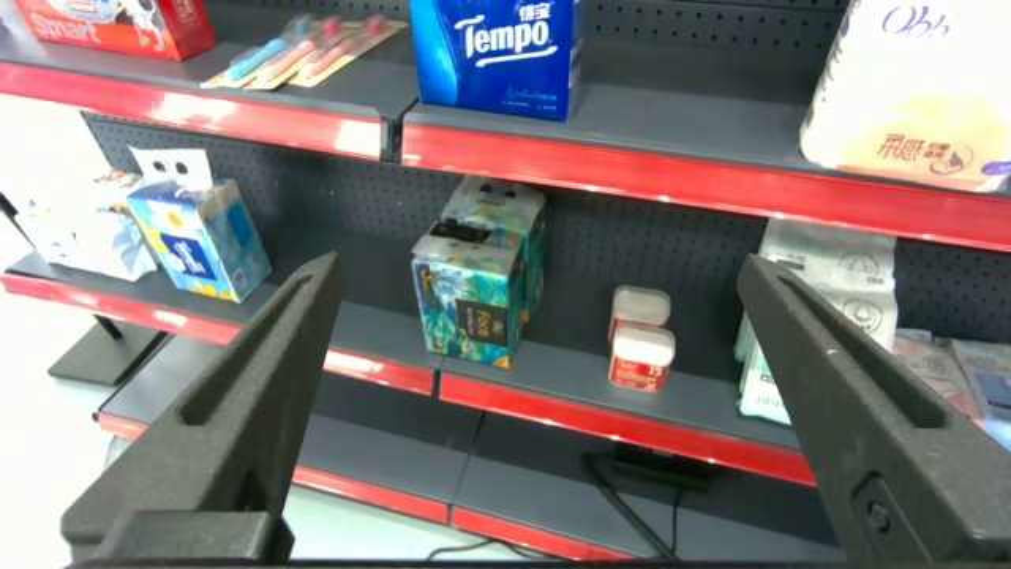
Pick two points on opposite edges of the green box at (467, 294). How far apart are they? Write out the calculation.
Actual size ≈ 19.3 cm
Edges: (467, 228), (467, 359)
Apparent size = 359 − 228 = 131 px
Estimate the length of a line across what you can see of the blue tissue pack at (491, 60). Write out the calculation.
Actual size ≈ 15.6 cm
Edges: (417, 60), (578, 60)
Apparent size = 578 − 417 = 161 px
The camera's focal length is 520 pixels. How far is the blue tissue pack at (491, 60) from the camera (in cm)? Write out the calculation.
Distance = focal length × actual size ÷ apparent size = 520 × 15.6 ÷ 161 = 50.4 cm
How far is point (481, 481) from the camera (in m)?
0.978
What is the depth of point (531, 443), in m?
1.045
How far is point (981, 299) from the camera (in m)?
0.767
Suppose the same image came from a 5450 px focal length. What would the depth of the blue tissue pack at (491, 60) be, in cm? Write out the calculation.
Distance = focal length × actual size ÷ apparent size = 5450 × 15.6 ÷ 161 = 528.1 cm
